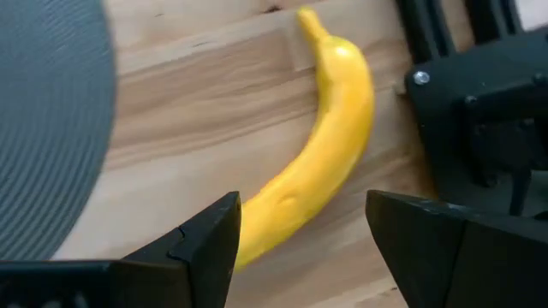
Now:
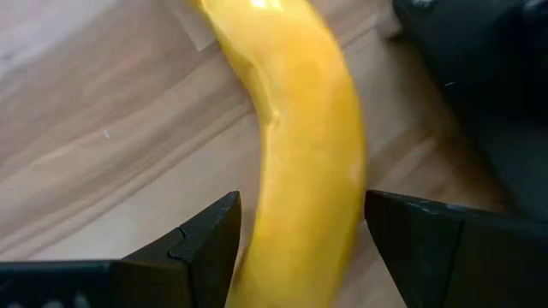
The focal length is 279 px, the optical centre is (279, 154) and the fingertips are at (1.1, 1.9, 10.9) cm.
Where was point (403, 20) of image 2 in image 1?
[407, 88]
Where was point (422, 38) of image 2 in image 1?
[415, 100]
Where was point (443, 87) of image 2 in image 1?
[419, 128]
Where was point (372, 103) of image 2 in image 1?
[381, 127]
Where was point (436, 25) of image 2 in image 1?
[423, 95]
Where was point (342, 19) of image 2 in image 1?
[379, 76]
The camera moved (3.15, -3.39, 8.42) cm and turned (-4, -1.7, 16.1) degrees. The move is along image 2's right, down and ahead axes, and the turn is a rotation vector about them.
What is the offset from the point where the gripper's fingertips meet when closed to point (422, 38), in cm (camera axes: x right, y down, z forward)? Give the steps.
Match in image 1: (415, 100)
Lens distortion: small
Corrected for the turn = (415, 100) rotated by (4, 1.7, -16.1) degrees = (404, 40)
Disparity in x = 404 − 422 = -18 px
Pixels from centre = 404 − 279 = 125 px
Depth = (focal length × move right − pixels from centre × move ahead) / disparity = (279 × 3.15 − 125 × 8.42) / (-18) = (878.85 − 1052.5) / (-18) = -173.65 / (-18) = 9.6 cm
Right of the camera = (x − centre x) × depth / focal length = (422 − 279) × 9.6 / 279 = 4.9 cm
Down from the camera = (y − centre y) × depth / focal length = (38 − 154) × 9.6 / 279 = -4.0 cm
From the fingertips = (right, down, depth) − fingertips = (4.9, -4.0, 9.6) − (1.1, 1.9, 10.9) = (3.8, -5.9, -1.3) cm
Would closing now pinch that exact spot? no
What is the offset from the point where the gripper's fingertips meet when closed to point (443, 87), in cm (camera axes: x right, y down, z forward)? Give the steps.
Match in image 1: (419, 128)
Lens distortion: small
Corrected for the turn = (419, 128) rotated by (4, 1.7, -16.1) degrees = (416, 68)
Disparity in x = 416 − 443 = -27 px
Pixels from centre = 416 − 279 = 137 px
Depth = (focal length × move right − pixels from centre × move ahead) / disparity = (279 × 3.15 − 137 × 8.42) / (-27) = (878.85 − 1153.54) / (-27) = -274.69 / (-27) = 10.2 cm
Right of the camera = (x − centre x) × depth / focal length = (443 − 279) × 10.2 / 279 = 6.0 cm
Down from the camera = (y − centre y) × depth / focal length = (87 − 154) × 10.2 / 279 = -2.4 cm
From the fingertips = (right, down, depth) − fingertips = (6.0, -2.4, 10.2) − (1.1, 1.9, 10.9) = (4.9, -4.3, -0.7) cm
Would closing now pinch that exact spot? no
